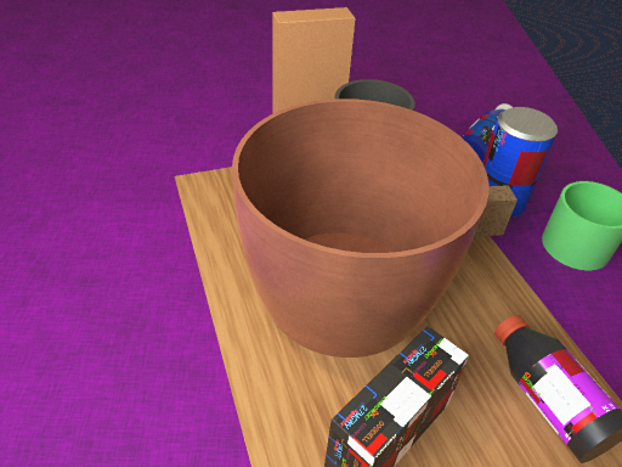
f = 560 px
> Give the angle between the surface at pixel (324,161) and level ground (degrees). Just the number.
83
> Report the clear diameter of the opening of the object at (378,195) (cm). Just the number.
21
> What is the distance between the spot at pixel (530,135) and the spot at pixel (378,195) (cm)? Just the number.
18
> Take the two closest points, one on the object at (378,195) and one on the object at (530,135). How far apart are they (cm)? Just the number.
12
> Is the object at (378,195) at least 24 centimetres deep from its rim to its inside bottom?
Nope.
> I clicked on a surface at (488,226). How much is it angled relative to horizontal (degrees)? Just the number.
90
